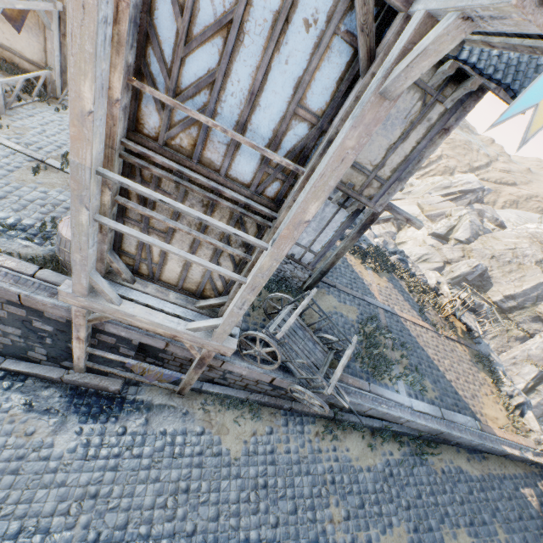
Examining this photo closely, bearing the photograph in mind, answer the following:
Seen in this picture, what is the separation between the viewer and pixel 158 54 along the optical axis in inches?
130

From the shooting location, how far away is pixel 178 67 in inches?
133

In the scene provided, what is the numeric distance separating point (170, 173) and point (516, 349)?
33.2 m

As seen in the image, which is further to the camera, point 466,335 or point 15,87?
point 466,335

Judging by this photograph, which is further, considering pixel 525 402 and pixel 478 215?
pixel 478 215

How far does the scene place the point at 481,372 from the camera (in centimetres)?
1195

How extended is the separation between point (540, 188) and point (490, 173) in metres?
9.68

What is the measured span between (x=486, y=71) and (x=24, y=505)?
483 inches

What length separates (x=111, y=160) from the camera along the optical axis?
3.91 meters

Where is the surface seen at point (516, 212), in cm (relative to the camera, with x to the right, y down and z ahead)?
(3634, -876, 4031)

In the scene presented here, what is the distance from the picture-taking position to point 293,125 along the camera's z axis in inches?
147

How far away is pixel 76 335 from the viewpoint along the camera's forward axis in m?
6.09

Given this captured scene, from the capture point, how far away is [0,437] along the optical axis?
20.8 feet

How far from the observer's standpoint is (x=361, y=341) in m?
9.60

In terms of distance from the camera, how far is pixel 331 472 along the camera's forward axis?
25.7 ft

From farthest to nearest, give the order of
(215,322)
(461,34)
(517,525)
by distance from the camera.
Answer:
(517,525)
(215,322)
(461,34)

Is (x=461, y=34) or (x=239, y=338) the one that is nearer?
(x=461, y=34)

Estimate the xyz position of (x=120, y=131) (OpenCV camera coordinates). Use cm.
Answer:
(-206, -191, 371)

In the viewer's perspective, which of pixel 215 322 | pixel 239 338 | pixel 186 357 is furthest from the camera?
pixel 186 357

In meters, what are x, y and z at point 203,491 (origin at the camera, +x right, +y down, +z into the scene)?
(-1.69, 5.45, 6.73)

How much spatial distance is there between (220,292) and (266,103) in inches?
153

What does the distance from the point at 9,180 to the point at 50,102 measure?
5165 millimetres

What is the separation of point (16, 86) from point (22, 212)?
6.91 m
